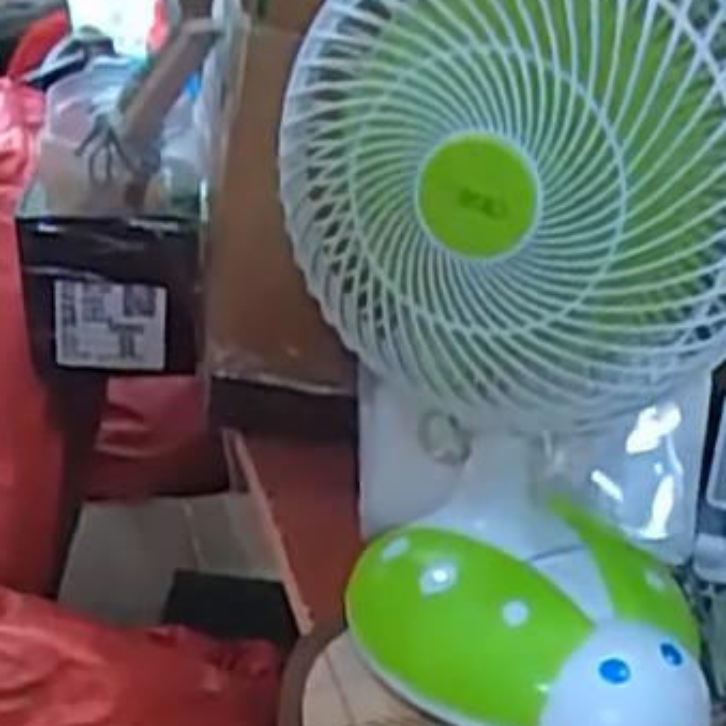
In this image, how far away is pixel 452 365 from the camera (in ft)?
2.068

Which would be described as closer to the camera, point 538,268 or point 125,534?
point 538,268

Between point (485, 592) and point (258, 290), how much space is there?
262 millimetres

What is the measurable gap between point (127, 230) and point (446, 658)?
341 millimetres

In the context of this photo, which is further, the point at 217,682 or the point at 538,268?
the point at 217,682

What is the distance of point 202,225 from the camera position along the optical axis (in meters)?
0.846

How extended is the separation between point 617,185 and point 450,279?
78mm

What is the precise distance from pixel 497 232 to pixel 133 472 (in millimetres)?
1386

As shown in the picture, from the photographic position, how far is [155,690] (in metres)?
0.824

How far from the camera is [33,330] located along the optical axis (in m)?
0.912

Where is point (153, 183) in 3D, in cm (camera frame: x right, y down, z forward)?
(-12.4, -10.7, 85.1)

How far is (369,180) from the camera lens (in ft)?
1.884

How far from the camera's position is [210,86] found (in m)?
0.797

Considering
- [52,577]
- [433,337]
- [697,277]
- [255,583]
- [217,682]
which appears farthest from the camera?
[255,583]

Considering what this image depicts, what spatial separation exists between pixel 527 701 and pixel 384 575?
94 millimetres

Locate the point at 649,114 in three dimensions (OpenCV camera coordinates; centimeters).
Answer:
(10.5, -9.1, 54.3)

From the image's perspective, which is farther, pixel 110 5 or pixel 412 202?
pixel 110 5

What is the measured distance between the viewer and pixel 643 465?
0.771 metres

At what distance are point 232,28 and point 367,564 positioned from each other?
280mm

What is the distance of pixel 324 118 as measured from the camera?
0.586 metres

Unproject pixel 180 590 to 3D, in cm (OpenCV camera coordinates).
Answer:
(-19.2, 24.0, 150.3)

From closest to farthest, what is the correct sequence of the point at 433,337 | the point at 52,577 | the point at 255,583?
1. the point at 433,337
2. the point at 52,577
3. the point at 255,583

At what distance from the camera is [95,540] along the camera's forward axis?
1.493 metres
